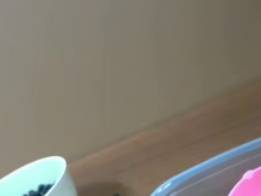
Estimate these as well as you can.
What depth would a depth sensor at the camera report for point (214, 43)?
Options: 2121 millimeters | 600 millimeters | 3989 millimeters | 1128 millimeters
600 millimeters
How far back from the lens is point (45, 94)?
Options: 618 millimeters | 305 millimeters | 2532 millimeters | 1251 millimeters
618 millimeters
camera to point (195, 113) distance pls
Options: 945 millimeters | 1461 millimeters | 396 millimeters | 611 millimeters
611 millimeters
